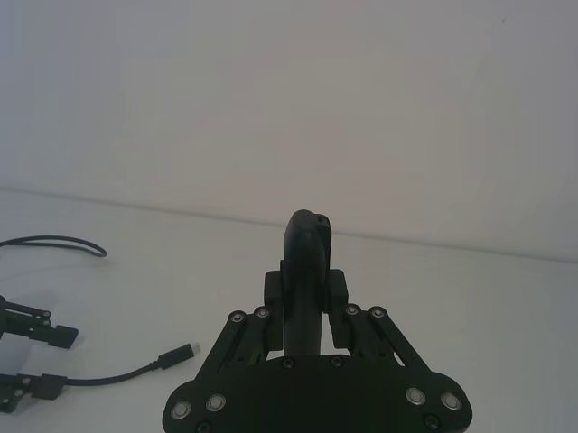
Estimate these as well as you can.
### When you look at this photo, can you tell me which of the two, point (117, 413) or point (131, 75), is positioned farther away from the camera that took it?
point (131, 75)

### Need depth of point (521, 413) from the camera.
11.7 inches

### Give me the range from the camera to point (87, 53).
20.5 inches

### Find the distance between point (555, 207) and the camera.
19.8 inches

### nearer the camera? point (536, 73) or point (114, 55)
point (536, 73)

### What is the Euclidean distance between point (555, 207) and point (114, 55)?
26.6 inches

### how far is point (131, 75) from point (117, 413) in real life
17.9 inches

